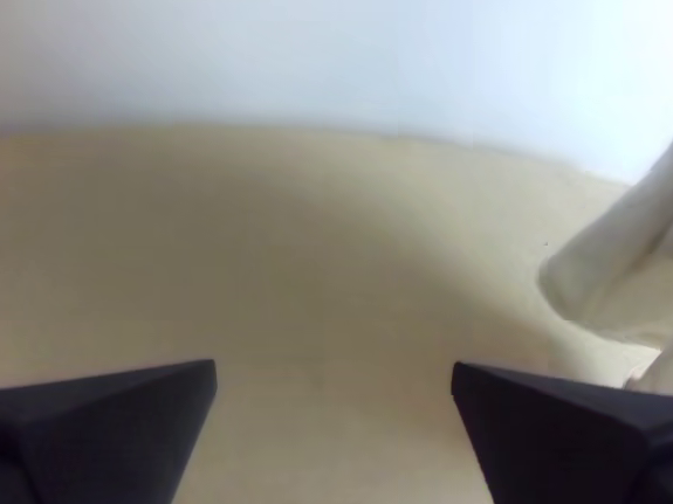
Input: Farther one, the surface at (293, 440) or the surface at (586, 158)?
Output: the surface at (586, 158)
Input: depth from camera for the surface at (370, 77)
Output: around 55.3cm
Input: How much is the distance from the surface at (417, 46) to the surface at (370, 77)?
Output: around 8.5cm
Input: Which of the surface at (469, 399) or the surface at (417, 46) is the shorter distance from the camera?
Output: the surface at (469, 399)
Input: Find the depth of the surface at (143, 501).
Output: around 6.3cm
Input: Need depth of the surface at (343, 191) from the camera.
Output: around 41.4cm
